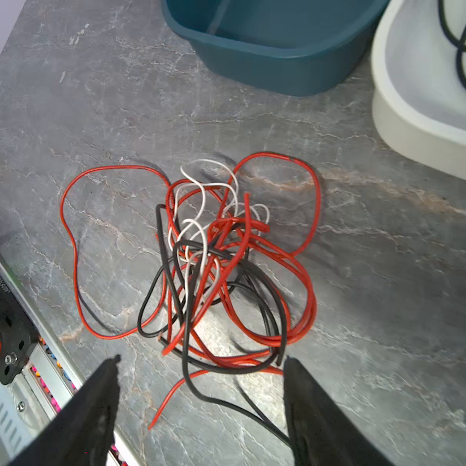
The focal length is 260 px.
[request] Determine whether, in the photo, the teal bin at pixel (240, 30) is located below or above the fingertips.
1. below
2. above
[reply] 2
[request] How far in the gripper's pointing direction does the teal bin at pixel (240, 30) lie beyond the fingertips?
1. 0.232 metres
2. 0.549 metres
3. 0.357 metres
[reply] 1
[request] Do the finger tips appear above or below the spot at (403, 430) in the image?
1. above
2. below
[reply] 1
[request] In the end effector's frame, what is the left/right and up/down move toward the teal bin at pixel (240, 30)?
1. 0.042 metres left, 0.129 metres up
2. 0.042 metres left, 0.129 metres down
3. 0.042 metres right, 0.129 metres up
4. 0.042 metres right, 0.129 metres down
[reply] 3
